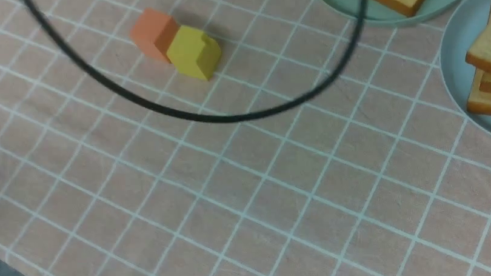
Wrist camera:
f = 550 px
Would the orange cube at pixel (153, 33) make it through a 2 cm-wide passage?
No
Would you mind estimating how wide the yellow cube at pixel (193, 53) is?
4.7 cm
Depth to the yellow cube at pixel (193, 53), please.
52.1 cm
